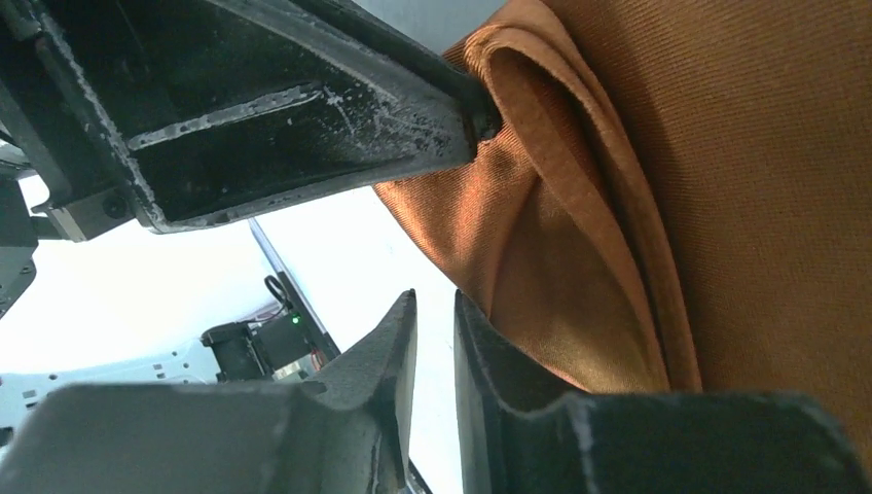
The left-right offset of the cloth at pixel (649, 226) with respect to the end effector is 1.6 in to the right.
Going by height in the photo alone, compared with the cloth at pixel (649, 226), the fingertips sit lower.
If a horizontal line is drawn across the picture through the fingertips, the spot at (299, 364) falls below it.
